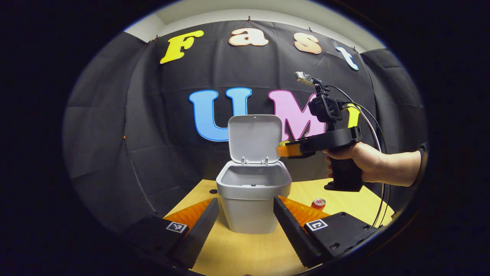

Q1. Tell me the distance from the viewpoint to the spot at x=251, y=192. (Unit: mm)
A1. ~273 mm

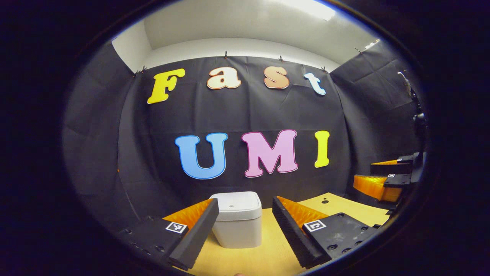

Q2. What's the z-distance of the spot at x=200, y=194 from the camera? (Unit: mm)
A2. ~708 mm

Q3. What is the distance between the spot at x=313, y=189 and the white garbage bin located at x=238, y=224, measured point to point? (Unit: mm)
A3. ~733 mm

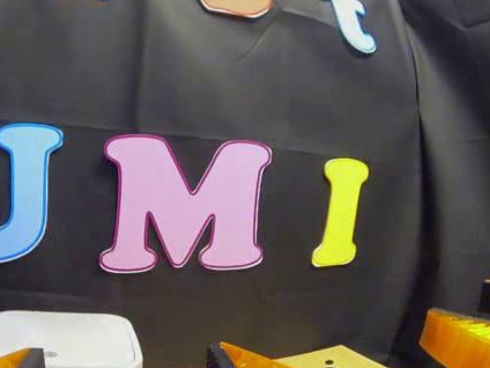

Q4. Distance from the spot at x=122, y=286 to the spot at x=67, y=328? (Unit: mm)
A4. ~300 mm

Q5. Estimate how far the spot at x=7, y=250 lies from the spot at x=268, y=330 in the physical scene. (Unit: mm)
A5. ~661 mm

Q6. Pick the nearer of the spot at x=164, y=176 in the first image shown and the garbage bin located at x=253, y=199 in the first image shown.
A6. The garbage bin located at x=253, y=199 in the first image shown

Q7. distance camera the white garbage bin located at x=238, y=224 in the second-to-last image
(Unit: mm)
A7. ~325 mm

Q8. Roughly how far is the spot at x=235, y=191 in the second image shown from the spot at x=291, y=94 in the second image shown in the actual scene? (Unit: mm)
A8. ~861 mm

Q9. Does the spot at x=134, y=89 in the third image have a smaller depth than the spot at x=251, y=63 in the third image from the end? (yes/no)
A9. No

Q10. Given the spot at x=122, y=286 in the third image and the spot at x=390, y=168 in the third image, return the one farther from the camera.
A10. The spot at x=390, y=168 in the third image

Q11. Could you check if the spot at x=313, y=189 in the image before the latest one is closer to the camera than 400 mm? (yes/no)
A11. No

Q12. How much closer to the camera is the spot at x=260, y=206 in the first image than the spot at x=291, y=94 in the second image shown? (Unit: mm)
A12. 502 mm

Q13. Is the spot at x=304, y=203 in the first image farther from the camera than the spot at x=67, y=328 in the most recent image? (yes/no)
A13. Yes

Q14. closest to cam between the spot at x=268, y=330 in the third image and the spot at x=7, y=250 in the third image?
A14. The spot at x=7, y=250 in the third image

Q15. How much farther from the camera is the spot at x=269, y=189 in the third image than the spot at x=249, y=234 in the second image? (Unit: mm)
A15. 508 mm

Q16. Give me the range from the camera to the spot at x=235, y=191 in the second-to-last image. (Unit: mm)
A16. ~733 mm

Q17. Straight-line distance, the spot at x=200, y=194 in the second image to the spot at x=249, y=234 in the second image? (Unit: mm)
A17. ~500 mm

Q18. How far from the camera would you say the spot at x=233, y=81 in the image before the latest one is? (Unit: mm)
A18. ~763 mm

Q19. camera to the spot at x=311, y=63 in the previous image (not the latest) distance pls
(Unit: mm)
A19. ~866 mm

